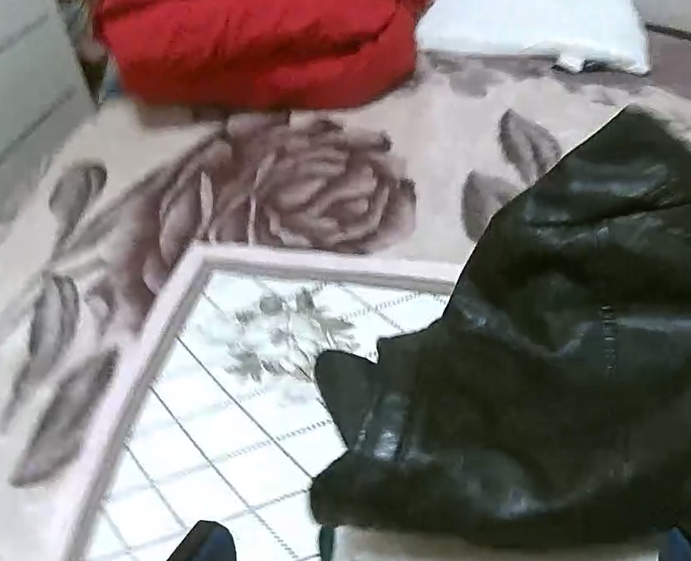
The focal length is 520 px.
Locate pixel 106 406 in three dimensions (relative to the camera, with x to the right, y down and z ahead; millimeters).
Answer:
(-261, 121, 500)

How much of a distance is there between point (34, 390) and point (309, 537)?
0.403m

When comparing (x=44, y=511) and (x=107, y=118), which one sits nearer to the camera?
(x=44, y=511)

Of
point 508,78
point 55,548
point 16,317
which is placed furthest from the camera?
point 508,78

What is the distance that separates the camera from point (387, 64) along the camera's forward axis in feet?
2.636

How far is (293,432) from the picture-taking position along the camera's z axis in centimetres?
46.1

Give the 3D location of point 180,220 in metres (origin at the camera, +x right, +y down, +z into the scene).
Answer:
(-0.234, -0.090, 0.702)

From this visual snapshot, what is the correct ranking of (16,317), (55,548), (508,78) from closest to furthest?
(55,548) → (16,317) → (508,78)

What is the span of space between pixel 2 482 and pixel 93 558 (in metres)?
0.181

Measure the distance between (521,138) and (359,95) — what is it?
0.898 feet

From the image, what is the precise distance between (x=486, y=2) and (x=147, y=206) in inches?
32.59

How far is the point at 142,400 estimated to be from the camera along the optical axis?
504mm

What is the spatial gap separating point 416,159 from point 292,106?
0.875 ft

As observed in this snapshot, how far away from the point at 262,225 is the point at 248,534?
1.279 ft

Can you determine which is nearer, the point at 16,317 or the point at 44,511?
the point at 44,511

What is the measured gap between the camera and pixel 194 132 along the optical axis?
0.877 meters

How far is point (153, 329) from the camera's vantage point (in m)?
0.561

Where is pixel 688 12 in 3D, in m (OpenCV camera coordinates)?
(0.885, -0.810, 1.063)

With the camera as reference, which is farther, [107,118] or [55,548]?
[107,118]

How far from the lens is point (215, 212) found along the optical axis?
70.0 centimetres

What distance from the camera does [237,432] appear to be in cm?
46.7

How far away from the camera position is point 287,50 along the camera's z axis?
2.532 ft

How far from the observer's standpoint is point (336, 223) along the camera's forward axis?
25.37 inches
